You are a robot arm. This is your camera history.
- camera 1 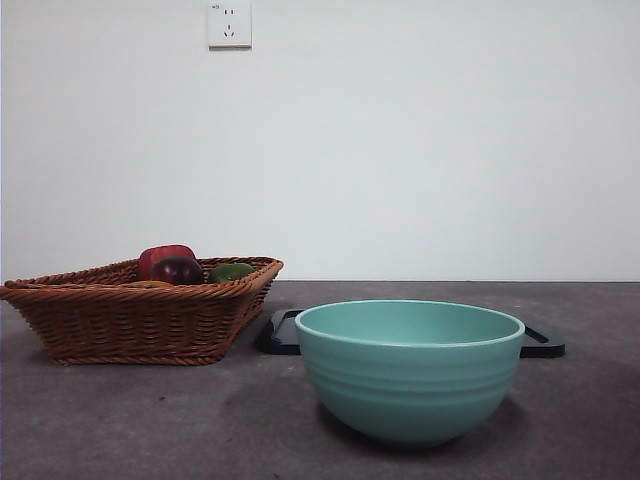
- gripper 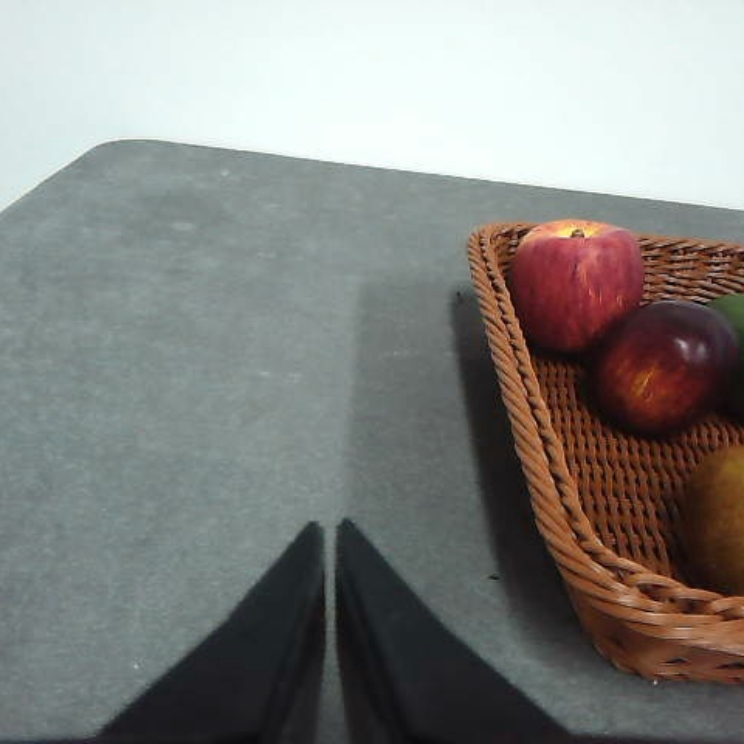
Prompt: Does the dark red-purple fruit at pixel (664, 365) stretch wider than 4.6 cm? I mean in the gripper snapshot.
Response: Yes.

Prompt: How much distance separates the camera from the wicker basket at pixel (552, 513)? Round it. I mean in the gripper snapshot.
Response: About 22 cm.

